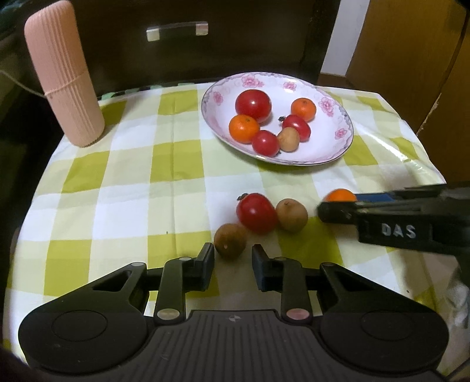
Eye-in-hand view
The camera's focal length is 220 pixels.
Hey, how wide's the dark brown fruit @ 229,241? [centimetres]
It measures about 2.8 cm.
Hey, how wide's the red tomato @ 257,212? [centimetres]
It measures about 3.8 cm.
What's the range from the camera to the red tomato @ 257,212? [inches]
Roughly 6.9 in.
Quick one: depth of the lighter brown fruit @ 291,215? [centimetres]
About 17.7 cm.
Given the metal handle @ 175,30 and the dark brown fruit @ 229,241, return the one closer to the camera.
Should be the dark brown fruit.
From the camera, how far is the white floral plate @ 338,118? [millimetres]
Looks like 250 mm.
